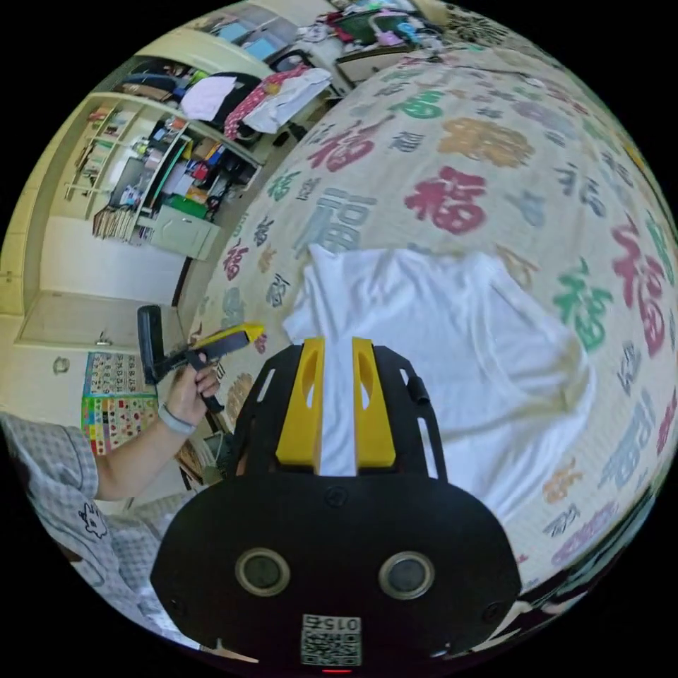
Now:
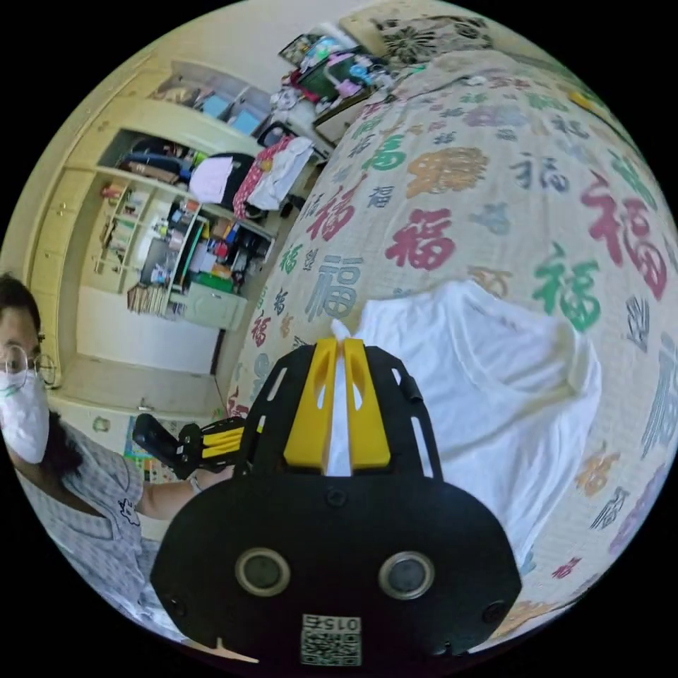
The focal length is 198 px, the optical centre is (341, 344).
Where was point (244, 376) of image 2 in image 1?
[209, 312]
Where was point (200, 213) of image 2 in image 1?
[186, 132]
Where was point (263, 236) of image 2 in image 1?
[249, 162]
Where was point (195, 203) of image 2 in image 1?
[182, 121]
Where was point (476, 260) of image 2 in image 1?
[505, 241]
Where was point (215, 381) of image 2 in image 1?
[177, 314]
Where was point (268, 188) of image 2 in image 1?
[269, 111]
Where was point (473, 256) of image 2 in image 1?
[503, 236]
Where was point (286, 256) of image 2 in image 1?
[277, 182]
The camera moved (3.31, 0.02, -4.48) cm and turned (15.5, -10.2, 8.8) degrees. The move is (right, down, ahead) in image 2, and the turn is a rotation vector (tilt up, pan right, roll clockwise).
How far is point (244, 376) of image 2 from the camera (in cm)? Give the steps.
Match in image 1: (209, 312)
Lens distortion: too large to triangulate
Estimated depth ≈ 61.0 cm
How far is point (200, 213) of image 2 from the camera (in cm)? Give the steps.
Match in image 1: (186, 132)
Lens distortion: too large to triangulate
Estimated depth ≈ 129.2 cm
